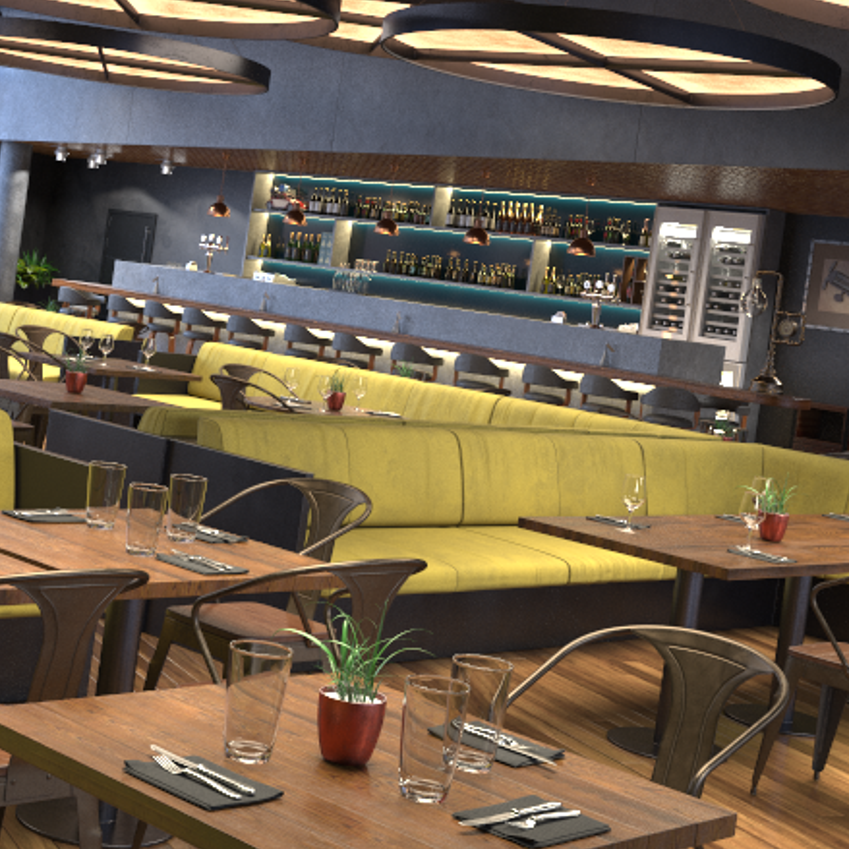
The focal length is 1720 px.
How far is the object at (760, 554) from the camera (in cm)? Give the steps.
Edges: (728, 547), (791, 561)
True span ≈ 23.0 cm
Span in pixels = sqrt((791 - 728)^2 + (561 - 547)^2) = 65 px
Depth = focal length * true span / span in pixels = 1720 * 23.0 / 65 = 608.6 cm
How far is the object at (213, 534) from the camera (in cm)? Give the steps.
Edges: (169, 533), (248, 536)
True span ≈ 22.6 cm
Span in pixels = sqrt((248 - 169)^2 + (536 - 533)^2) = 79 px
Depth = focal length * true span / span in pixels = 1720 * 22.6 / 79 = 492.1 cm
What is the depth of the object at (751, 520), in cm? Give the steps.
Edges: (753, 487), (745, 550)
True span ≈ 23.2 cm
Span in pixels = sqrt((753 - 745)^2 + (550 - 487)^2) = 64 px
Depth = focal length * true span / span in pixels = 1720 * 23.2 / 64 = 623.5 cm
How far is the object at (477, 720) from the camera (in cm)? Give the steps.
Edges: (483, 655), (467, 771)
True span ≈ 19.6 cm
Span in pixels = sqrt((483 - 467)^2 + (771 - 655)^2) = 117 px
Depth = focal length * true span / span in pixels = 1720 * 19.6 / 117 = 288.1 cm
